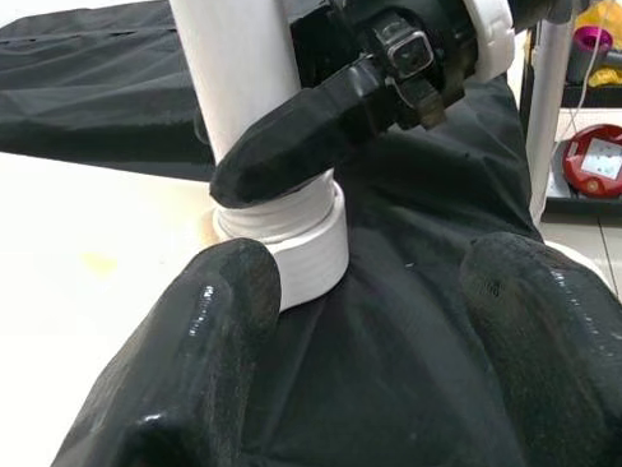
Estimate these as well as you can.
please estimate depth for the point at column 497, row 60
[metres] 0.171 m
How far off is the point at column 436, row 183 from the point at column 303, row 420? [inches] 5.3 in
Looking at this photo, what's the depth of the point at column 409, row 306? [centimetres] 20.0 cm
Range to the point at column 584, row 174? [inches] 40.7 in
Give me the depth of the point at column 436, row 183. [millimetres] 253 mm
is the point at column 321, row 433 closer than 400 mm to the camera yes
